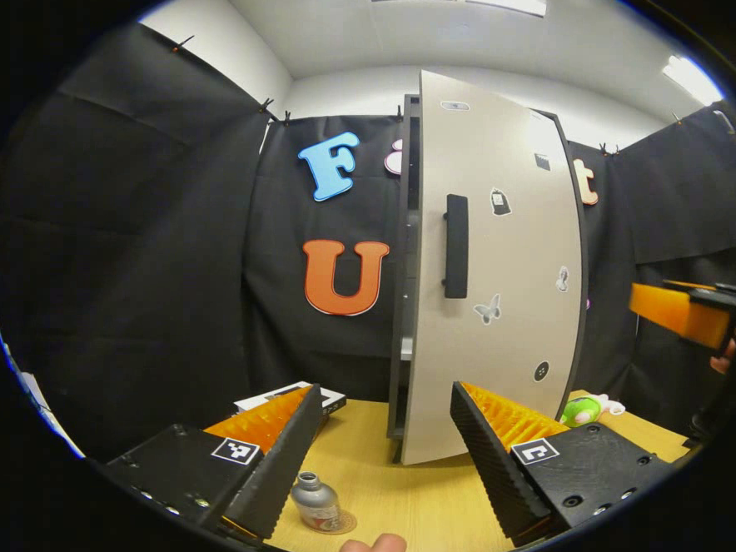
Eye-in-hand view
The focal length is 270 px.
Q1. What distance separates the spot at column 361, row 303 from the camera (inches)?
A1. ~34.4 in

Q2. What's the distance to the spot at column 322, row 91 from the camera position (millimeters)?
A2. ~1199 mm

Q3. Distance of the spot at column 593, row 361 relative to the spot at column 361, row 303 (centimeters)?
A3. ~102.7 cm

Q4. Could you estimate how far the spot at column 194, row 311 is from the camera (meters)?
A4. ~0.746 m

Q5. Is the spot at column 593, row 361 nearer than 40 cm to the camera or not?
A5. no

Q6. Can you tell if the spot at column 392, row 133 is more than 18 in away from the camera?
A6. yes

